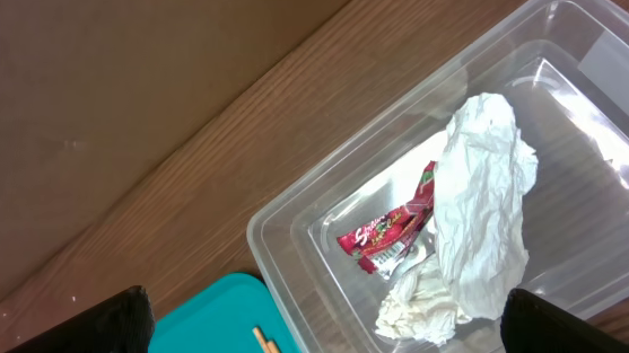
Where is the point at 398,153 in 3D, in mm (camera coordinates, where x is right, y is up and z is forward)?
(87, 23, 376)

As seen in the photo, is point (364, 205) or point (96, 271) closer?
point (364, 205)

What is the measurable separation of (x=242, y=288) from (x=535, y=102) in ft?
1.20

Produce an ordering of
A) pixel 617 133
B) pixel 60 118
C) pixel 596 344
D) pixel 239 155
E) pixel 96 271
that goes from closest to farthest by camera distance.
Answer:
pixel 596 344 < pixel 617 133 < pixel 60 118 < pixel 239 155 < pixel 96 271

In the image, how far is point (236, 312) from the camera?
0.43 metres

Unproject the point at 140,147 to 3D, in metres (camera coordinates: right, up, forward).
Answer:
(-0.217, 0.037, 0.464)

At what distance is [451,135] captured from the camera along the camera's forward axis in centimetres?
32.7

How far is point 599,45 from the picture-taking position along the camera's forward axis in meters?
0.26

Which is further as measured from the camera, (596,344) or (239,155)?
(239,155)

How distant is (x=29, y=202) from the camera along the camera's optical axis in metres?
0.44

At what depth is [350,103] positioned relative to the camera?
16.19 inches

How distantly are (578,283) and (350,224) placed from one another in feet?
0.69

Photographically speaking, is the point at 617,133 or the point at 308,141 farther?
the point at 308,141

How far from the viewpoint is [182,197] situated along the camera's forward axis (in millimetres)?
491

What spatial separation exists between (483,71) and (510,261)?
171mm

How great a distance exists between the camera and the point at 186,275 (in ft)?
1.55

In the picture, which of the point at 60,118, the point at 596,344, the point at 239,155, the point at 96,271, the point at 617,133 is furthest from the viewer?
the point at 96,271

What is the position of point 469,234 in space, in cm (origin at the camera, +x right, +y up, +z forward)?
(12.6, -4.7, 29.4)

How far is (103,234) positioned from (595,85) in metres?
0.62

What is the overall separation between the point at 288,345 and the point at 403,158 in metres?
0.24

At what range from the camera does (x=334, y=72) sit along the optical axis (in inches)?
16.67

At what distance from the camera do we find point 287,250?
0.36m

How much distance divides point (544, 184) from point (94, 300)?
0.59m
